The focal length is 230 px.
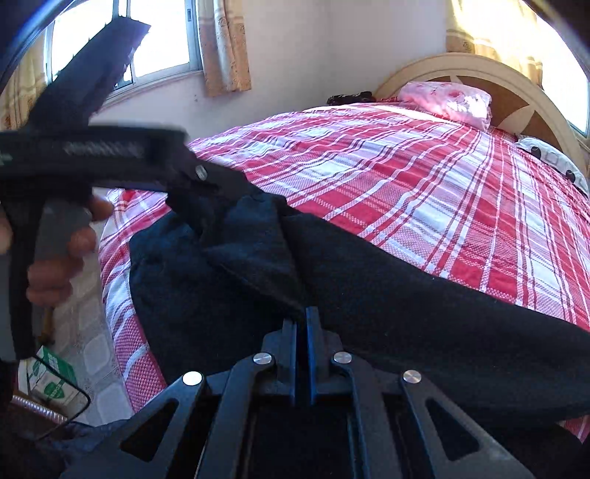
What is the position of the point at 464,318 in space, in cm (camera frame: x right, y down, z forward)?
(10.9, 4.3, 11.4)

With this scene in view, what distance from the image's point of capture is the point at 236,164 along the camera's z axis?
0.349 metres

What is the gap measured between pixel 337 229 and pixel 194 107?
4.776ft

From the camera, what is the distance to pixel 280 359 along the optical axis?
0.080 meters

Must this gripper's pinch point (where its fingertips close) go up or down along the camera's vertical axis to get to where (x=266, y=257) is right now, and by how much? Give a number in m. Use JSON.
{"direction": "up", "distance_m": 0.034}

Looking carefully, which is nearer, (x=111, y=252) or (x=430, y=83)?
(x=111, y=252)

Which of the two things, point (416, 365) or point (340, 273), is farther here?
point (340, 273)

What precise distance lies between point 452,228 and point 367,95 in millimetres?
1791

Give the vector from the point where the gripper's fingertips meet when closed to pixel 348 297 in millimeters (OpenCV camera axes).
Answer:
(30, -9, 7)

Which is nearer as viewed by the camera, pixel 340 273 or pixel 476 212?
pixel 340 273

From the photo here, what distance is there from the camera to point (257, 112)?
4.665 ft

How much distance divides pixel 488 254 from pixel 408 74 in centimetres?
177.5

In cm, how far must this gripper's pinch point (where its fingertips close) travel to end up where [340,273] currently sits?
4.0

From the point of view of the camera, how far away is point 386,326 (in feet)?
0.404

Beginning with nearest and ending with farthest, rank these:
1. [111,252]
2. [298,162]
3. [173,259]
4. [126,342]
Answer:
[126,342]
[173,259]
[111,252]
[298,162]

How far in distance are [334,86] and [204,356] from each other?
2196 millimetres

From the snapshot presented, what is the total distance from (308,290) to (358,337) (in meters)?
0.043

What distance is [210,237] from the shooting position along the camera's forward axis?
0.158 m

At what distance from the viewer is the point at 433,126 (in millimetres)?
624

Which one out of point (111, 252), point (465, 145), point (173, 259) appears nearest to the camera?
point (173, 259)

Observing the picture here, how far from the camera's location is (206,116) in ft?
3.915

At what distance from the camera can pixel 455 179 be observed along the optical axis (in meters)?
0.292

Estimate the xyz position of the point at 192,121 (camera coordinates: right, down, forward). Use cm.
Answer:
(-66.8, -83.5, 114.4)

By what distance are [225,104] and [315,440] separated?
1653 millimetres

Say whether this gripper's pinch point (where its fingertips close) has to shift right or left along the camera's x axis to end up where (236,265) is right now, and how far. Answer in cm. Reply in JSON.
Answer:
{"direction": "left", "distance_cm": 3.9}

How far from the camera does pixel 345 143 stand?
1.321ft

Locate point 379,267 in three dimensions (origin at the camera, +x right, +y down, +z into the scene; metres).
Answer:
(0.056, 0.010, 0.147)
